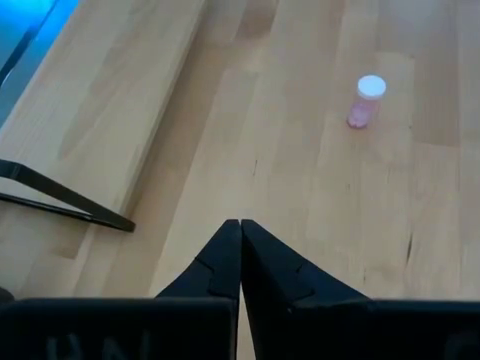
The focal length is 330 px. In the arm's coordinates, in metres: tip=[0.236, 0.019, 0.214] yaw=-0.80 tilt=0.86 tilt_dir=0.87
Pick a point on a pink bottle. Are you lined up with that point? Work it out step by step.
Pink bottle: at (371, 84)
Going straight down, the gripper lands at: (248, 317)
Error right in the picture ≈ 0.137 m
Error up in the picture ≈ 0.207 m
Picture right, in the arm's axes = (cos(yaw), sin(yaw)) = (cos(-0.80), sin(-0.80)) = (0.697, -0.717)
Picture up, in the arm's axes = (-sin(yaw), cos(yaw)) = (0.717, 0.697)
Move = error right × picture right + error up × picture up = 0.137 × (0.697, -0.717) + 0.207 × (0.717, 0.697) = (0.244, 0.046) m
Target = tip + move = (0.236, 0.019) + (0.244, 0.046) = (0.480, 0.065) m
Length of the move = √(0.244² + 0.046²) = 0.248 m
Lined up (within 0.02 m)? 0.248 ≥ 0.02, so no
